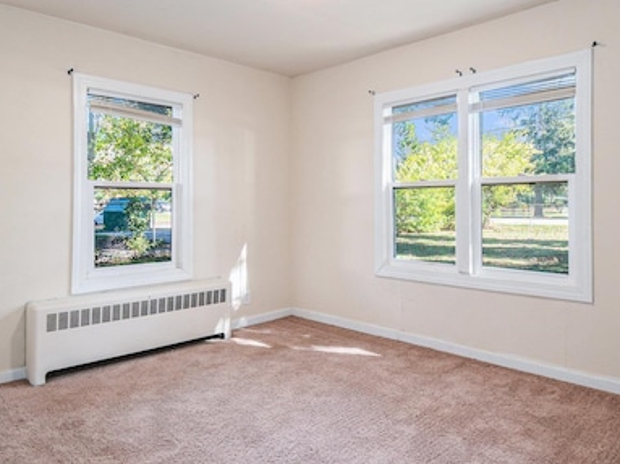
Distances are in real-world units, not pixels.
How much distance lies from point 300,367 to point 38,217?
2143 mm

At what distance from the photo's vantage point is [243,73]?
4870 mm

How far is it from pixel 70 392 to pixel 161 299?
95 centimetres

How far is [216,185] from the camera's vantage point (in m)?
4.73

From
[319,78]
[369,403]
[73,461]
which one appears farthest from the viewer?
[319,78]

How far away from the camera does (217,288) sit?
4499 mm

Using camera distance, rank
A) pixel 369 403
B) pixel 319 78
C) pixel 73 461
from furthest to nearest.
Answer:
pixel 319 78
pixel 369 403
pixel 73 461

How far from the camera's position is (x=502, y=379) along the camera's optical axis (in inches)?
132

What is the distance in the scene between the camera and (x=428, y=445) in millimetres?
2529

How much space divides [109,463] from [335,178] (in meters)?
3.07

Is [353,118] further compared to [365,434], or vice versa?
[353,118]

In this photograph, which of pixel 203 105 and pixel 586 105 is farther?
pixel 203 105

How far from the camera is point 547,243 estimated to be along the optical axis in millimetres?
3401

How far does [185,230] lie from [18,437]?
208 cm

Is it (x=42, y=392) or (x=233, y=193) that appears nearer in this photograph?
(x=42, y=392)

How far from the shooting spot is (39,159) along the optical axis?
372 cm

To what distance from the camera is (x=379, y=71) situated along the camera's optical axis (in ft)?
14.5

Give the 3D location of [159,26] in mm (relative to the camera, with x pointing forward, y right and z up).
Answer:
(3858, -1131, 1567)

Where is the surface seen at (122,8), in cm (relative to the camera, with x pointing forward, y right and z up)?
(353, -129, 155)

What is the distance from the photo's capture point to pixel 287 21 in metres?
3.68

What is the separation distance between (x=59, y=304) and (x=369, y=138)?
2.77 m

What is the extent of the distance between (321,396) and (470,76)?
2.54 meters

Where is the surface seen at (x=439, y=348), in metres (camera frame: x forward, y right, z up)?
(4.01, 1.04, -0.92)
